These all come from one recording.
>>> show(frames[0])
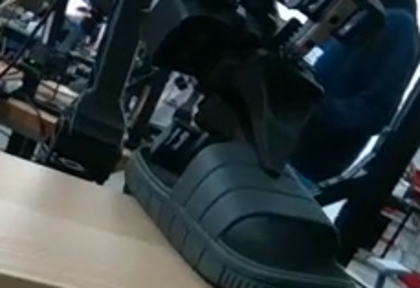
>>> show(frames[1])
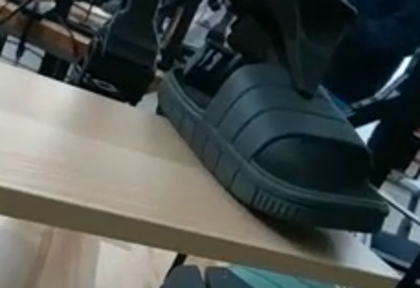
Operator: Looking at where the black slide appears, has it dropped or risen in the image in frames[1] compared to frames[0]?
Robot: Risen.
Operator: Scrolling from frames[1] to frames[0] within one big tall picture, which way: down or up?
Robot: Up.
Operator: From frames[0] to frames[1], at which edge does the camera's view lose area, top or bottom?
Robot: Top.
